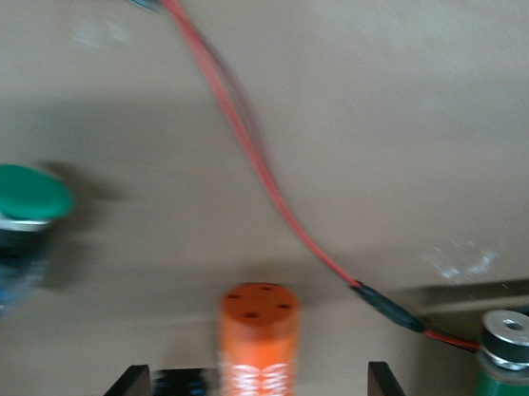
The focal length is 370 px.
With respect to the fingertips, the green-capped button seen at (20, 192) shows up on the left side of the frame.
To place the green-capped button seen at (20, 192) at the orange cylinder seen at (259, 312), the robot would have to move it horizontally to the right in the image.
The vertical direction in the picture that takes the orange cylinder seen at (259, 312) to the green-capped button seen at (20, 192) is up.
